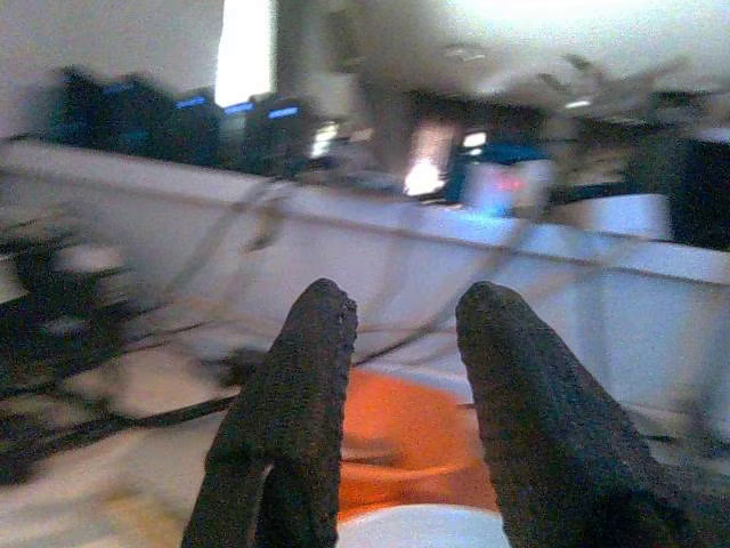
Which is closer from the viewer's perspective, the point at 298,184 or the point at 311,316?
the point at 311,316

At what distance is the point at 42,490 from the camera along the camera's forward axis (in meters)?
0.312

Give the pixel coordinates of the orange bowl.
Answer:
[398, 440]

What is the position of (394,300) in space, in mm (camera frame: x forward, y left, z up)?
(533, -33, -34)

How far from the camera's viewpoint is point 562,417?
2.41 inches

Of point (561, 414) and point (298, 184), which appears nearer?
point (561, 414)

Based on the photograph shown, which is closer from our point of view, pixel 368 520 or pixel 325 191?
pixel 368 520

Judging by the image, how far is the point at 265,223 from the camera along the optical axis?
1.786ft

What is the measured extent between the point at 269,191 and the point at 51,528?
0.356 meters

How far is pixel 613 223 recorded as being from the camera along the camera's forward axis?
472 millimetres

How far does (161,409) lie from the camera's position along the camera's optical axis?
439 mm

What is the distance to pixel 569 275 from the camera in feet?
1.681

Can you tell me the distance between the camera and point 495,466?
7.7cm

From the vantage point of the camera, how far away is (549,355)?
0.071 metres

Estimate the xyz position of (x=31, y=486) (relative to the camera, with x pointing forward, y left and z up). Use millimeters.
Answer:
(314, 228, -147)

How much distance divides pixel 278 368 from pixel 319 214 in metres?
0.463

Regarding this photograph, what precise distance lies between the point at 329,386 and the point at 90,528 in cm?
30.8

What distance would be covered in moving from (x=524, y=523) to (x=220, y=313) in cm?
53.3
